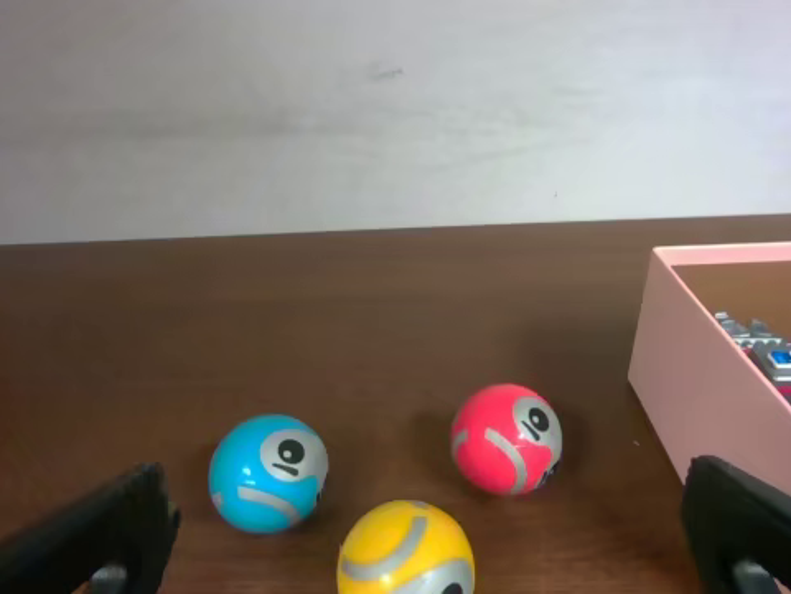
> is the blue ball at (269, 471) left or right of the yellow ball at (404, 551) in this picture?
left
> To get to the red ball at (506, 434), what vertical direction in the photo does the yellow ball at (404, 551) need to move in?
up
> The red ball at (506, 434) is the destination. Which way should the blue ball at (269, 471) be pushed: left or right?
right
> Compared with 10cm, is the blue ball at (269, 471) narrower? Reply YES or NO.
YES
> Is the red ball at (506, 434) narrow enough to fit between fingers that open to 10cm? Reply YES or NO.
YES
